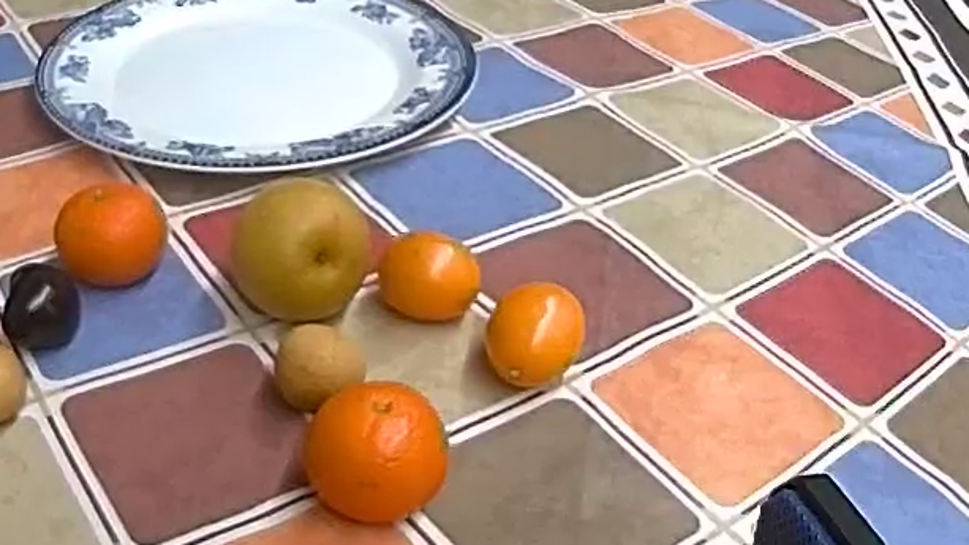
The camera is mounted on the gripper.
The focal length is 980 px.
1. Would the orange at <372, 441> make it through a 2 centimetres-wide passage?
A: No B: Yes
A
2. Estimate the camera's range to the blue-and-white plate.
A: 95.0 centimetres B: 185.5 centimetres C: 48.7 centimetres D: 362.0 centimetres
C
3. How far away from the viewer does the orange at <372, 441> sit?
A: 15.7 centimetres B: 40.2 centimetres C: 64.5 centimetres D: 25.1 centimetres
D
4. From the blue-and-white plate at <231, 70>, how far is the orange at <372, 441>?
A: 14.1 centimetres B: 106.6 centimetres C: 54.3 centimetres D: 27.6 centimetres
D
